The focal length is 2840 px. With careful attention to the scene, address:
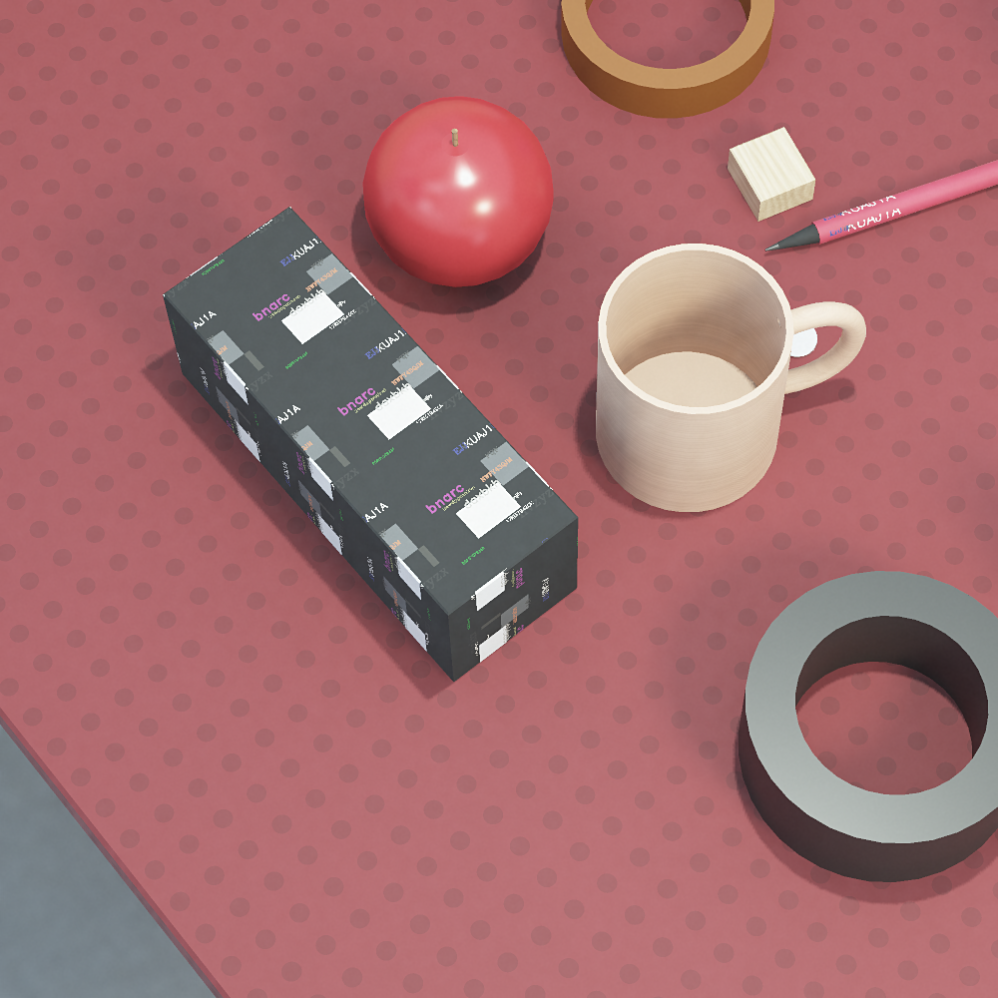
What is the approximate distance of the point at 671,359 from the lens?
1.240 m

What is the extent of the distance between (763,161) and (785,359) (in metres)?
0.158

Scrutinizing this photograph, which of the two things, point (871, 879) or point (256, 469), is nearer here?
point (871, 879)

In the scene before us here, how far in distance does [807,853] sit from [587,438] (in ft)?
0.687

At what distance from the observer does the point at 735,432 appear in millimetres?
1153

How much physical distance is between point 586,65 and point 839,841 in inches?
15.35

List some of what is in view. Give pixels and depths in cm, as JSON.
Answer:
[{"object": "box", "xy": [374, 442], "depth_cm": 115.0}]

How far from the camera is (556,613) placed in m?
1.194

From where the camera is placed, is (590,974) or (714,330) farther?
(714,330)

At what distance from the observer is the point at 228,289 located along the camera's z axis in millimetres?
1182

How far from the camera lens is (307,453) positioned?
1148 millimetres

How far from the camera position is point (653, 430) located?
1153 mm

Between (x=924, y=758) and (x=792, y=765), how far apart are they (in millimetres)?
78

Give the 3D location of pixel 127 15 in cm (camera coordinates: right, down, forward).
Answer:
(-17.4, -22.6, 133.0)

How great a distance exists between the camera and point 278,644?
46.84 inches

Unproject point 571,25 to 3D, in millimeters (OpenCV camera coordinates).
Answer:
(33, -216, 1294)

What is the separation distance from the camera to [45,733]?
117.4 cm
